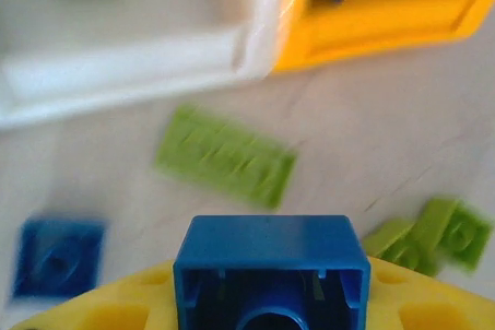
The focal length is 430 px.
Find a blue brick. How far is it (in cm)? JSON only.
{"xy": [272, 287], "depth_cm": 7.8}
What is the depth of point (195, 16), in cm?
21.4
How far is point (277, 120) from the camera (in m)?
0.226
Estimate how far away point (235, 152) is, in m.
0.207
